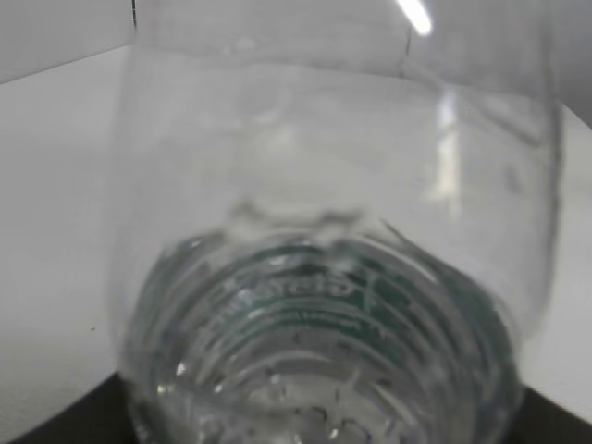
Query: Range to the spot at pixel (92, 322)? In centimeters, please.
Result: 20
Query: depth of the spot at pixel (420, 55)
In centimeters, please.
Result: 61
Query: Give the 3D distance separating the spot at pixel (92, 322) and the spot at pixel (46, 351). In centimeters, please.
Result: 2
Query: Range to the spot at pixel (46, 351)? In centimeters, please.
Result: 18
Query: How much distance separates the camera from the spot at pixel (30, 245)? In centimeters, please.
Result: 24
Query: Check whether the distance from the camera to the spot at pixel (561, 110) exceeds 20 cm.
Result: yes
